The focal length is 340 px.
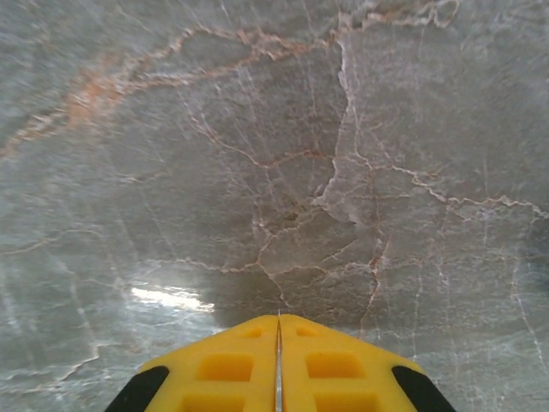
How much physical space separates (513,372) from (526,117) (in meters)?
0.076

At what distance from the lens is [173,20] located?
0.251 ft

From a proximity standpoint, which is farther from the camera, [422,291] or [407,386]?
[422,291]

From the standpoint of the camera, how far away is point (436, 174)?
0.279 ft

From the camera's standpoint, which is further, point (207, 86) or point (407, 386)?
point (207, 86)

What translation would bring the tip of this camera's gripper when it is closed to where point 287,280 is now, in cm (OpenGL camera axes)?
(0.2, 1.4, -0.1)

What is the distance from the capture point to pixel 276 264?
93 mm

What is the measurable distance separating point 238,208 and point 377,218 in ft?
0.121

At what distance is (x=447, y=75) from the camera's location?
0.257ft

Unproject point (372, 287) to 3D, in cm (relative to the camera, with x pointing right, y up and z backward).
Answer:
(2.7, -2.4, -9.4)

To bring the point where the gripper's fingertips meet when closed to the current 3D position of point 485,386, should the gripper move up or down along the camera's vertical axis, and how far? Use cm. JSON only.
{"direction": "down", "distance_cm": 2.1}

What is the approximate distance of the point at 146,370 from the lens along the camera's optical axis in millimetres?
62

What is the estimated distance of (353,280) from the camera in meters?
0.093

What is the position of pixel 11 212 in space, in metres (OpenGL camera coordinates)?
(-0.072, -0.003, -0.090)

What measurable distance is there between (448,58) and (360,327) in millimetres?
74

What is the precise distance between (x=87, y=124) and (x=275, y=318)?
0.068 metres

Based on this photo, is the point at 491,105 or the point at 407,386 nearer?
the point at 407,386

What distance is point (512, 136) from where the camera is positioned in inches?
3.22

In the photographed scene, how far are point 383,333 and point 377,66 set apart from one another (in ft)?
0.241

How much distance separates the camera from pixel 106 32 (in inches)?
3.05

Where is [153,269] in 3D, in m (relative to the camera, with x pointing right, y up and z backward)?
(-0.035, -0.018, -0.094)

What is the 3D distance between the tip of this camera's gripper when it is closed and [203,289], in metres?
0.024

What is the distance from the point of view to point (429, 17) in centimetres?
7.5

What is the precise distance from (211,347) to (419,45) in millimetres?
82

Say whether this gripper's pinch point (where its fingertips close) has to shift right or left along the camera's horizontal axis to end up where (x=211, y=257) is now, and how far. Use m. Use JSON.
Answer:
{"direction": "left", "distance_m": 0.019}
